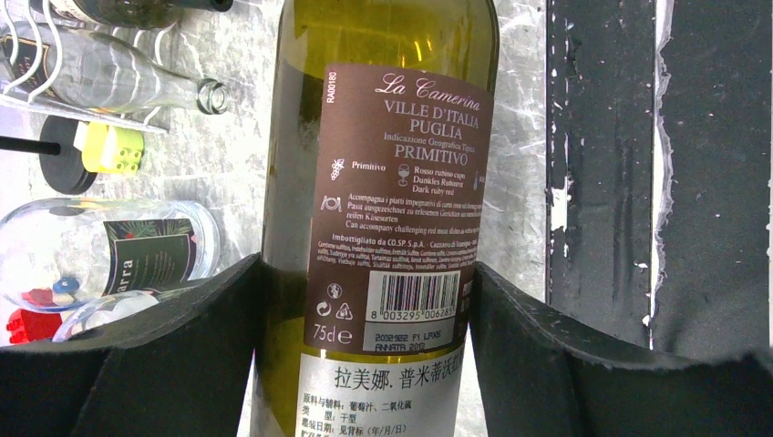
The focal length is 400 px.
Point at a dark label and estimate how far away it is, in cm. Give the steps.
Location: (151, 243)
Edges: (110, 257), (195, 255)
Size in pixels = √((195 − 110)² + (257 − 255)²) = 85 px
Real size ≈ 7.4 cm
Distance = focal length × real size / size in pixels = 400 × 7.4 / 85 = 34.8 cm
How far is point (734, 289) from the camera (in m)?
0.231
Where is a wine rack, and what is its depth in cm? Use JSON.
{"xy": [23, 100], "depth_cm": 35.6}
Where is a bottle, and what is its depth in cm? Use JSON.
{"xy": [385, 79], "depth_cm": 10.7}
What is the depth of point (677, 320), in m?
0.244
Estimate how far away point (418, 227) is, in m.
0.109
